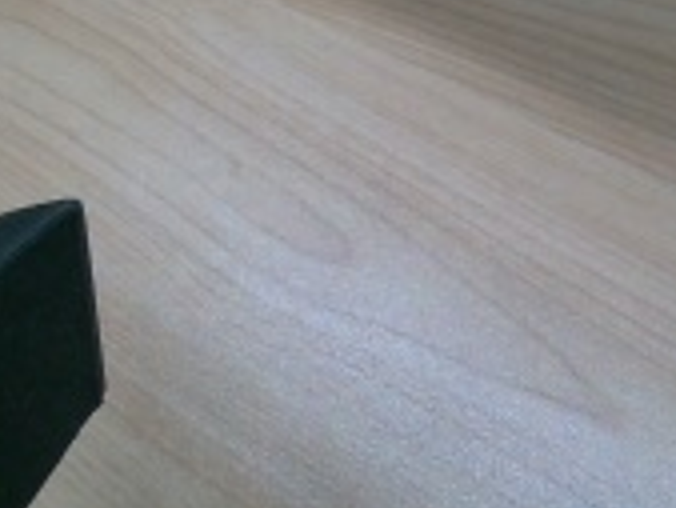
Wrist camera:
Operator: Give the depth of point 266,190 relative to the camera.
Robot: about 4.2 in
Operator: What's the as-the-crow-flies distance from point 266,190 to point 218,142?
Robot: about 0.4 in
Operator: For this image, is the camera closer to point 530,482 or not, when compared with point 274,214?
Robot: yep
